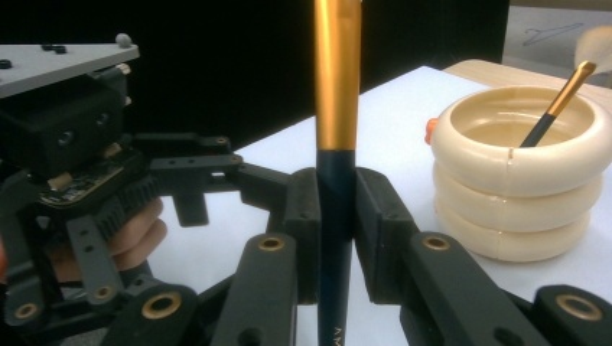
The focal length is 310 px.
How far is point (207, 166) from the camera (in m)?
0.17
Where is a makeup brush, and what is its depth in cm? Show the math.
Position in the image: (335, 108)
Edge pixels: (316, 173), (355, 173)
Size in the image = 355 - 316 = 39 px
Actual size ≈ 1.1 cm
Distance from the camera = focal length · actual size / size in the image = 310 · 1.1 / 39 = 8.7 cm
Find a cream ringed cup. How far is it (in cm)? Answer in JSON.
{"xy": [517, 179], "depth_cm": 17.6}
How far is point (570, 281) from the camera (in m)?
0.21
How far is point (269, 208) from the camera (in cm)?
17.5
